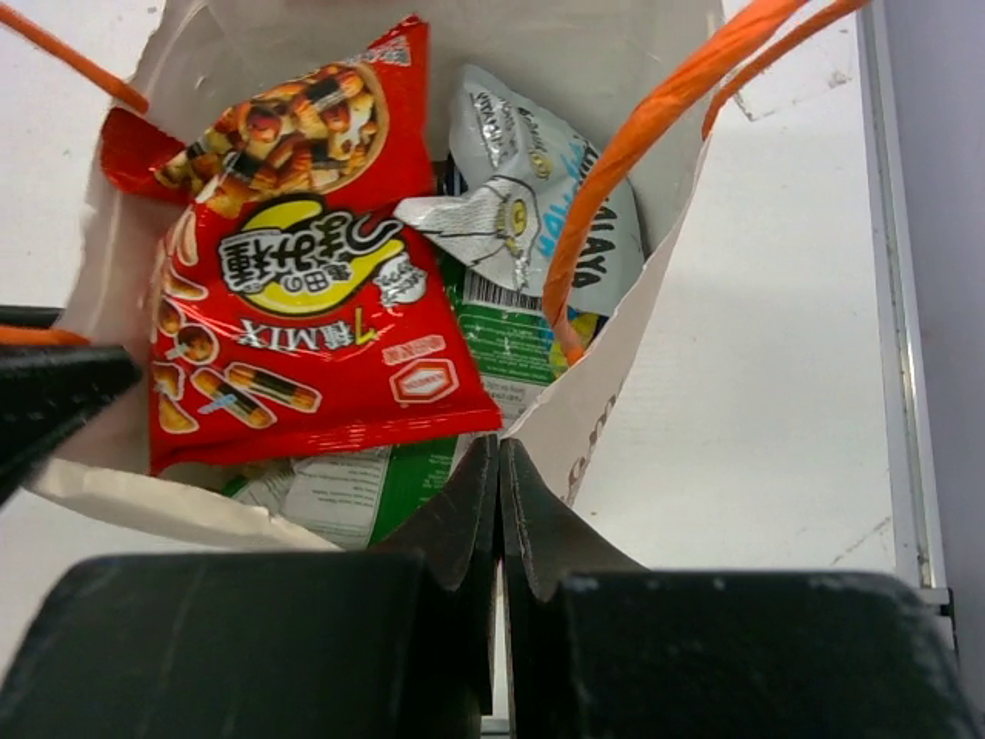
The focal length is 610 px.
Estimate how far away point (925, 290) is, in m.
0.440
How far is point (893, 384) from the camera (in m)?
0.418
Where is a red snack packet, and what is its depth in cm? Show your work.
Pixel: (310, 339)
Endpoints: (259, 96), (328, 451)
Size in the image = √((328 − 259)² + (451 − 96)²) = 362 px
Real size ≈ 10.3 cm
Depth = focal length × real size / size in the image = 610 × 10.3 / 362 = 17.4 cm
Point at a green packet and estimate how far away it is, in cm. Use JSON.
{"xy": [350, 499], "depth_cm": 19.9}
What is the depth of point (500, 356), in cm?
20.6
